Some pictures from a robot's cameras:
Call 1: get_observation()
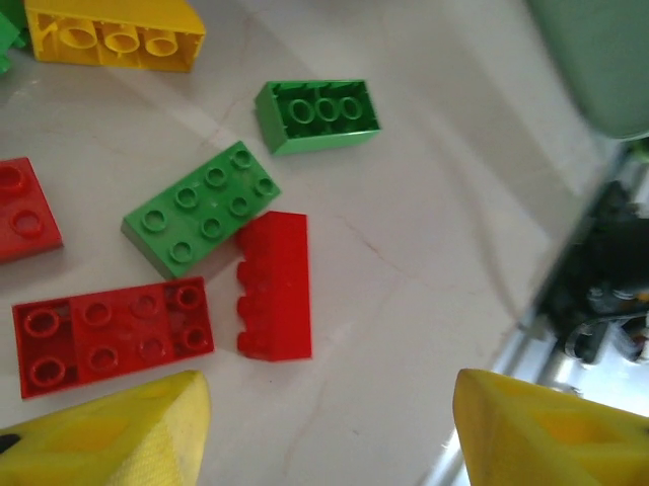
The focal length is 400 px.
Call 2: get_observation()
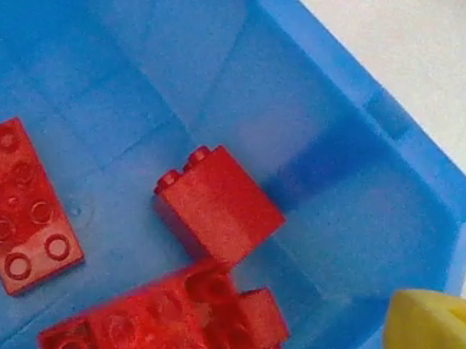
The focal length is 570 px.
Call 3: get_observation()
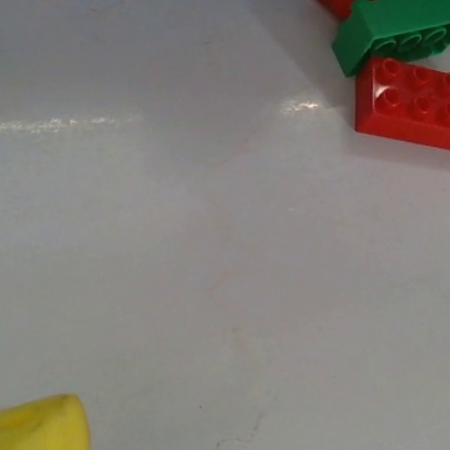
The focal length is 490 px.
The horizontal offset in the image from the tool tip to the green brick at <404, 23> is 2.4 inches to the right.
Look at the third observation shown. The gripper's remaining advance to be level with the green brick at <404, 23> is 6.9 inches.
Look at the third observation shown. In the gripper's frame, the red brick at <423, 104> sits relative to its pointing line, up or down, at 1.1 inches up.
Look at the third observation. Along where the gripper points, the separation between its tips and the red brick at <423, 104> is 6.5 inches.
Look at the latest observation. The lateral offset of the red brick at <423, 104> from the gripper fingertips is 2.8 inches to the right.
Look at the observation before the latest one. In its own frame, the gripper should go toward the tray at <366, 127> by 2.2 inches to the right and 0.1 inches up.
